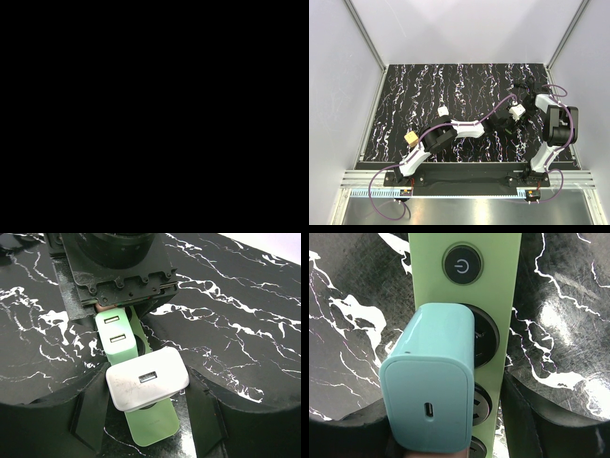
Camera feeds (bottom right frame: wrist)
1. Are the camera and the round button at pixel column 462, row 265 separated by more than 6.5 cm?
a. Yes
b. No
a
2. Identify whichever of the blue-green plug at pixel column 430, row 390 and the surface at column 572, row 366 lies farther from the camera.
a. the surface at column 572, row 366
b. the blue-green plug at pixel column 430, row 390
a
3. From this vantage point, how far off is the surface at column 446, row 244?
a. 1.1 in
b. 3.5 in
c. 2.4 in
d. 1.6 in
b
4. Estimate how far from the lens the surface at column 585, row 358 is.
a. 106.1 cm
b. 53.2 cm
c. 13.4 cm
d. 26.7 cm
c
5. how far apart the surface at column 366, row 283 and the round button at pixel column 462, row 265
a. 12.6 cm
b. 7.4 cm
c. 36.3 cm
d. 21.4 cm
b
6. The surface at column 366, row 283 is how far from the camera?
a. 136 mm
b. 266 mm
a
